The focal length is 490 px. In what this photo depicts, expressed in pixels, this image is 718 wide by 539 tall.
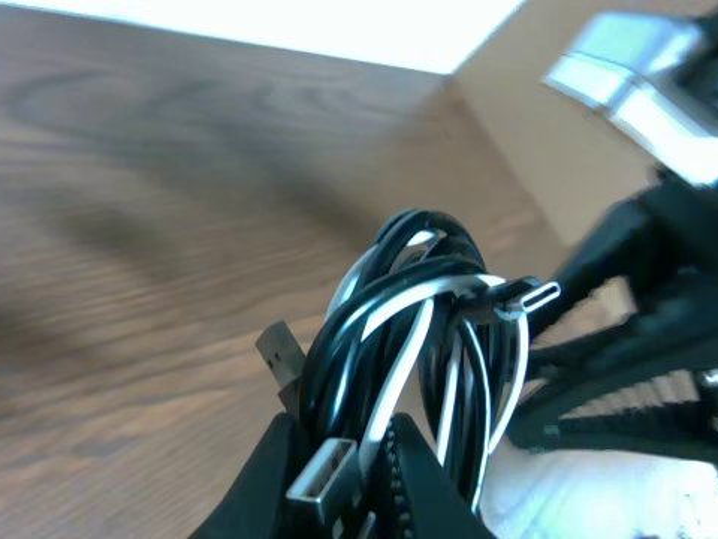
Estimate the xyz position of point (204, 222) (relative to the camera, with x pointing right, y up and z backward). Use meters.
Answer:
(-0.126, 0.038, -0.393)

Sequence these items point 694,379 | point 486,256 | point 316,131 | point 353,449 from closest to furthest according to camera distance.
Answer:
point 353,449
point 694,379
point 316,131
point 486,256

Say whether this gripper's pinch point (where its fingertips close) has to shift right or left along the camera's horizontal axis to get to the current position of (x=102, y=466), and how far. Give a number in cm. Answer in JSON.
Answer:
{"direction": "left", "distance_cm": 13.9}

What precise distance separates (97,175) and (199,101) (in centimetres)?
14.8

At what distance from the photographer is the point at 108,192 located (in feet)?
1.144

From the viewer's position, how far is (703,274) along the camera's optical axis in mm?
137

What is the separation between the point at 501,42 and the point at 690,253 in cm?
86.1

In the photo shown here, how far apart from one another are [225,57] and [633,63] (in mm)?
490

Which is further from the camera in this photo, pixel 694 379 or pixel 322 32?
pixel 322 32

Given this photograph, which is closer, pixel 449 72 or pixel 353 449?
pixel 353 449

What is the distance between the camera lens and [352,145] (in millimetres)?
599

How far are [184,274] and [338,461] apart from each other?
0.307 m

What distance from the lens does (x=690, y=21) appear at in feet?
0.340

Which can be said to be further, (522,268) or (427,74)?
(427,74)

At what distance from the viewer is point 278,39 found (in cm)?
58.5

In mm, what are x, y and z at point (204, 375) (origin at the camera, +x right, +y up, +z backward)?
(-106, -72, -329)

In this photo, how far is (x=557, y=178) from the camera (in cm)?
89.2

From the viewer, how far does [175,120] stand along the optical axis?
1.399 feet

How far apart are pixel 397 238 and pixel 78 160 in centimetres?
32.2

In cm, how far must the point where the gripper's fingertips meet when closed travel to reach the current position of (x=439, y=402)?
4.0

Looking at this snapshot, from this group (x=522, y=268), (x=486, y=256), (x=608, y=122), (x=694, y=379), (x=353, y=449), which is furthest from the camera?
(x=522, y=268)

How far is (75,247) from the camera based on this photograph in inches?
12.33

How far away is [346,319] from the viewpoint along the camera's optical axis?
9.3 cm

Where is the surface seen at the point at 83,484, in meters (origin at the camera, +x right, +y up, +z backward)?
(-0.148, -0.115, -0.253)

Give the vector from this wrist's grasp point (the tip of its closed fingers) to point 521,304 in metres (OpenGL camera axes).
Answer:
(0.042, 0.026, -0.020)

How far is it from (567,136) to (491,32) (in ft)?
0.776

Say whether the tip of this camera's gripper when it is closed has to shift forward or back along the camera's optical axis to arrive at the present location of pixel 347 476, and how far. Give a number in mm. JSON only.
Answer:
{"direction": "back", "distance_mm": 18}
